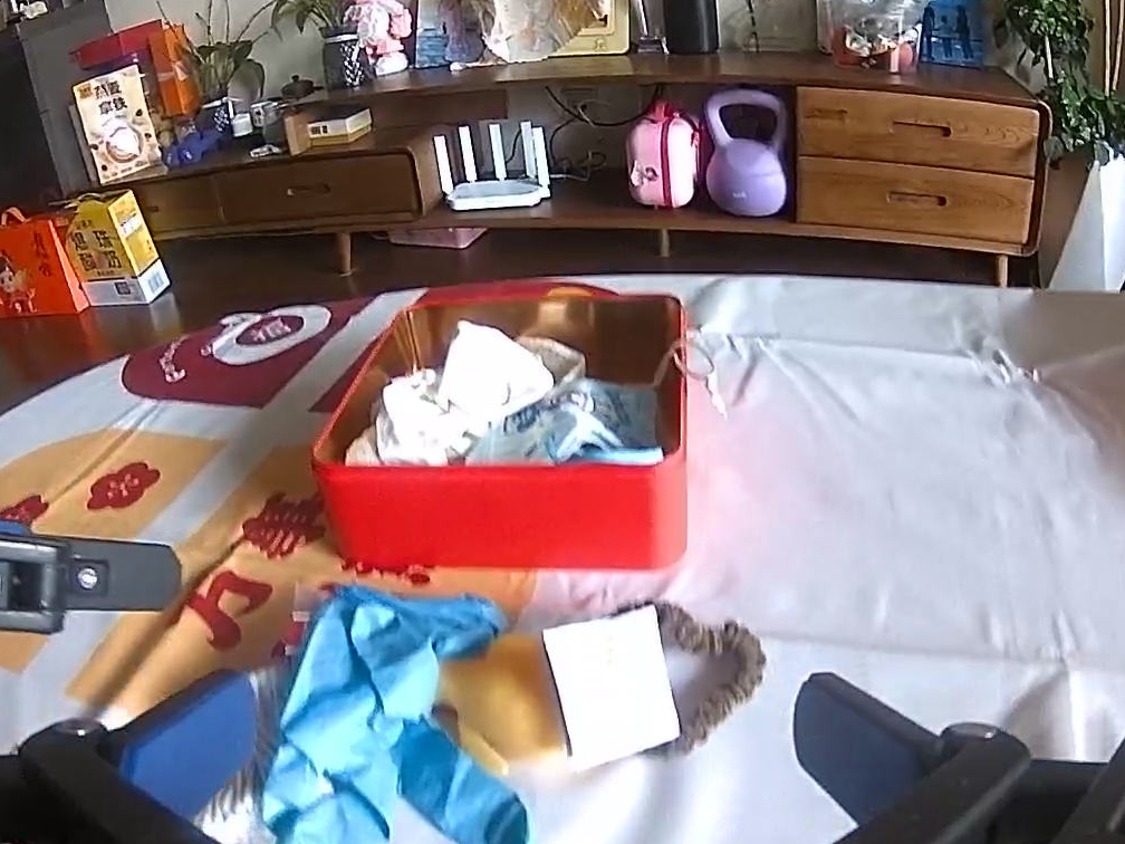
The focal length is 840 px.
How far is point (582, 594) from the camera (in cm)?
38.2
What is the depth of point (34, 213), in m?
2.151
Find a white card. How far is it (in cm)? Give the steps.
Position in the image: (612, 679)
Endpoints: (598, 621), (629, 756)
Size in pixels = √((629 − 598)² + (756 − 621)²) = 139 px
Actual size ≈ 5.1 cm
Depth = focal length × actual size / size in pixels = 840 × 5.1 / 139 = 30.8 cm
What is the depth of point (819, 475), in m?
0.431
